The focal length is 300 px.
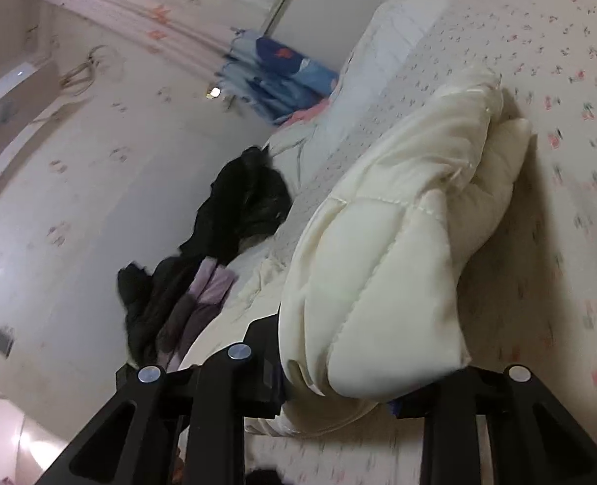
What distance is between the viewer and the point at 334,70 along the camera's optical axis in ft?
3.59

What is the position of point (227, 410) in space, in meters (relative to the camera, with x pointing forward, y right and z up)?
(0.066, -0.019, -0.042)

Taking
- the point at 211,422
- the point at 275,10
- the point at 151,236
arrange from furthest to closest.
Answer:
the point at 151,236
the point at 275,10
the point at 211,422

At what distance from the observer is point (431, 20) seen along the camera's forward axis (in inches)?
22.55

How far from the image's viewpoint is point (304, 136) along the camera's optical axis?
115.7 cm

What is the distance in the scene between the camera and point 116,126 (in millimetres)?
1418

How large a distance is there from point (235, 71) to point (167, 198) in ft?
2.28

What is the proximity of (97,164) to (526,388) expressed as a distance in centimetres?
170.8

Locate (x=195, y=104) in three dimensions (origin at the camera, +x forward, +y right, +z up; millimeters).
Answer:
(1481, -586, 745)

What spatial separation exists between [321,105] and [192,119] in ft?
2.78

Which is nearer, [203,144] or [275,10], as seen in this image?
[275,10]

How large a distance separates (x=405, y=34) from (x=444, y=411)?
95.0cm

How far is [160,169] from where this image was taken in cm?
145.2

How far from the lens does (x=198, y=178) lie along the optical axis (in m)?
1.55

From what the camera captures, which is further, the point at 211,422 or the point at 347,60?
the point at 347,60

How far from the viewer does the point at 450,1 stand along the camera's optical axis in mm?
488

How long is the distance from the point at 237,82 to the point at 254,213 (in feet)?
1.91

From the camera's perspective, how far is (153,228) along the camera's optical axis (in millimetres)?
1312

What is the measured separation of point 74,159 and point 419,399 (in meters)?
1.74

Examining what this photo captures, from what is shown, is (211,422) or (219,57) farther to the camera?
(219,57)

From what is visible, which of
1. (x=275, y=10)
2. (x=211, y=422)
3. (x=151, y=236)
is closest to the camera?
(x=211, y=422)

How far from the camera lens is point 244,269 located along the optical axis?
0.98 meters

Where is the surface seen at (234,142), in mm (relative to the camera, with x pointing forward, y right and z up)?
(1642, -373, 560)
